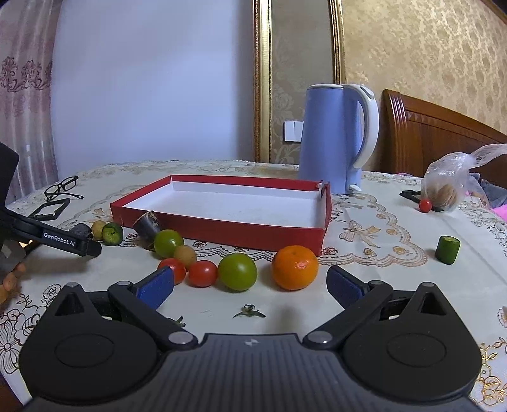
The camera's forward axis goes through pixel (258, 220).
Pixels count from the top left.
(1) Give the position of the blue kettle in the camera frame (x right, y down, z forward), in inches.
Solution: 6.5, -5.7, 17.5
